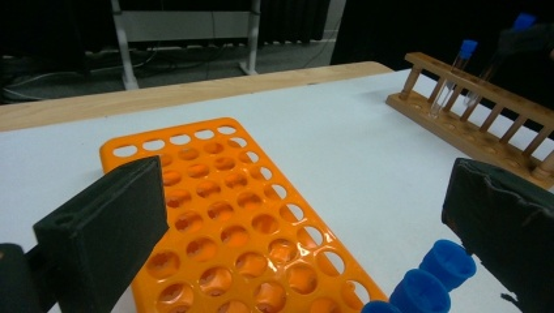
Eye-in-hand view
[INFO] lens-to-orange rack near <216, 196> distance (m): 0.21
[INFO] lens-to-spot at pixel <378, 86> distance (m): 0.53
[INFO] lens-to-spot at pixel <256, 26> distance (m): 1.73
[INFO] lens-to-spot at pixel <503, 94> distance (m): 0.35
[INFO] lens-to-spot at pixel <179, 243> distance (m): 0.17
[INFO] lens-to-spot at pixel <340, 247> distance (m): 0.19
